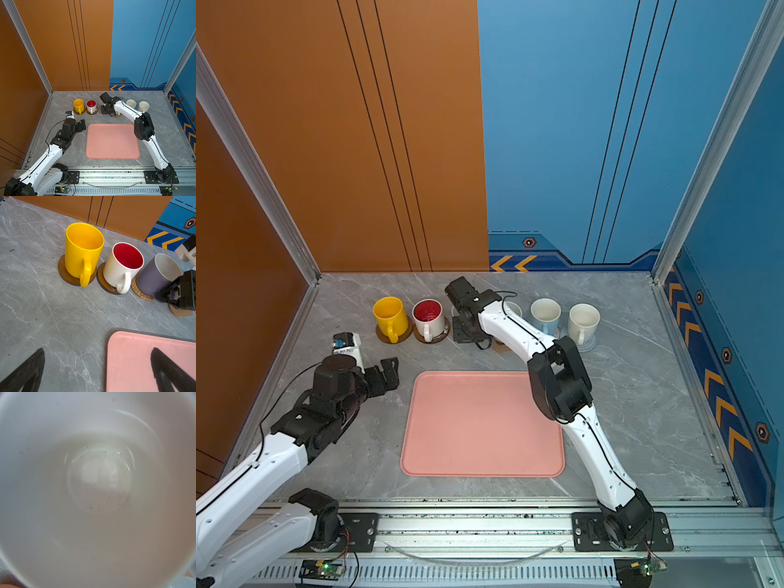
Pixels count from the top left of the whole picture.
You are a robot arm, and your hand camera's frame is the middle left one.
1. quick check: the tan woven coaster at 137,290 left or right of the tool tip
right
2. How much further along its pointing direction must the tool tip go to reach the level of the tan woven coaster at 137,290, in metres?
0.243 m
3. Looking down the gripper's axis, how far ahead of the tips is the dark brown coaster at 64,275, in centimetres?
21.4 cm
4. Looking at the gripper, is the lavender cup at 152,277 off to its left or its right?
right
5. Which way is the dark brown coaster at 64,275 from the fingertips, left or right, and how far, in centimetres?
8.5 cm left
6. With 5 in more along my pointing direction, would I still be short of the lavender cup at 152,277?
yep
